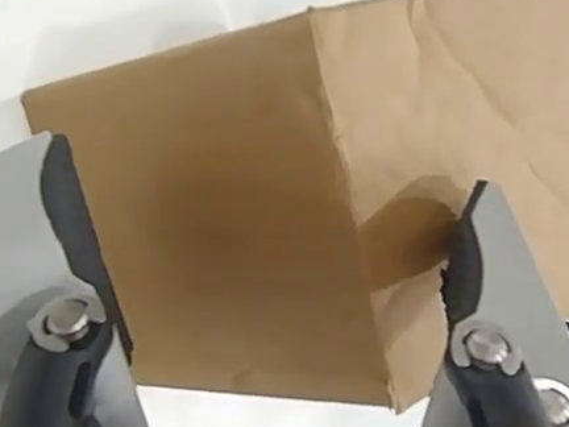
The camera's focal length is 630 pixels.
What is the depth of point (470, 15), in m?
0.123
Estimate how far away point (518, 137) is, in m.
0.134
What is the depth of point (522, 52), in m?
0.133
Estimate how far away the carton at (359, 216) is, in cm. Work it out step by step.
True span: about 7.4 cm
Edges: (319, 8), (397, 411)
Span in pixels = sqrt((397 - 319)^2 + (411 - 8)^2) = 410 px
Distance from the camera = focal length * true span / span in pixels = 630 * 7.4 / 410 = 11.4 cm
